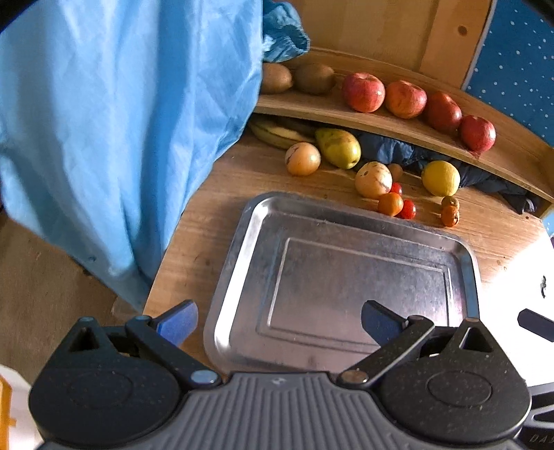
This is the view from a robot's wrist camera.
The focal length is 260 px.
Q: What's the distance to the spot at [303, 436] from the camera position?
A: approximately 0.042 m
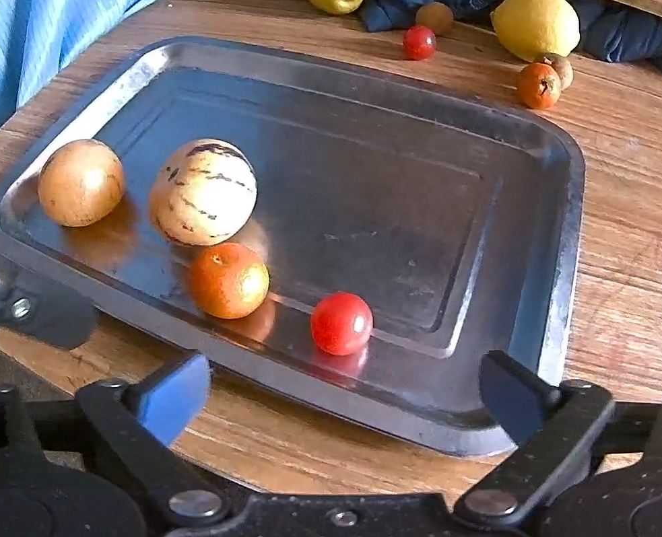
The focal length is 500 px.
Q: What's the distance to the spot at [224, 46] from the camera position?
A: approximately 0.312 m
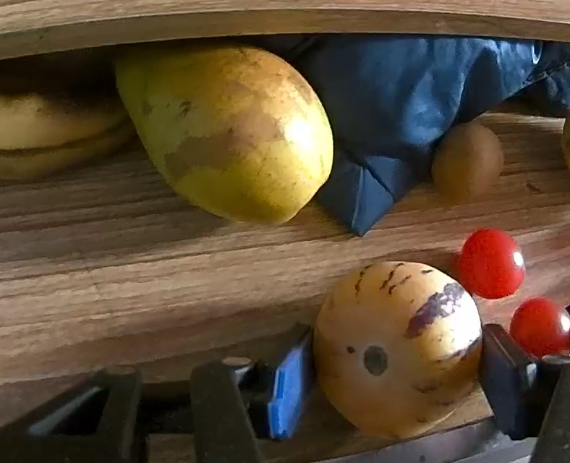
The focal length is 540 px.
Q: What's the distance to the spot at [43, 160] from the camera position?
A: approximately 0.159 m
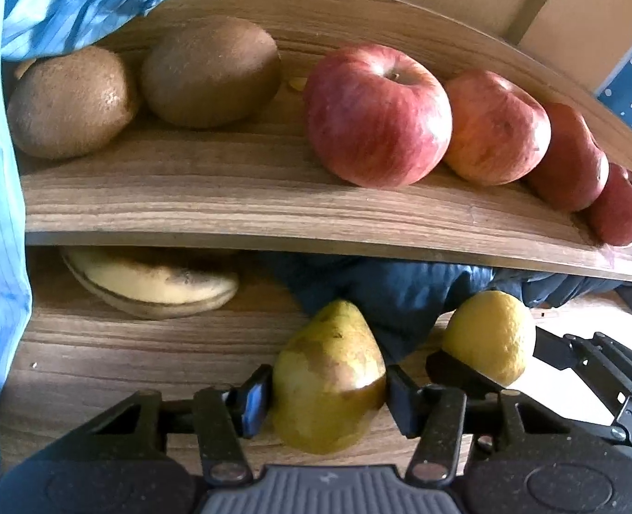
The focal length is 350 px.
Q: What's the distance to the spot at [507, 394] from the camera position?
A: approximately 0.087 m
